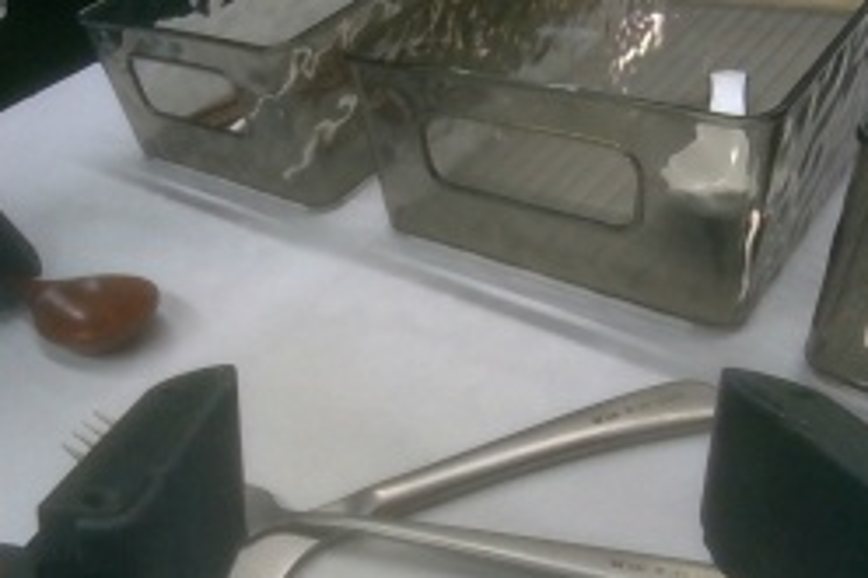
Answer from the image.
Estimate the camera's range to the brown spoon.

0.293 meters.

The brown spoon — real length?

0.046 meters.

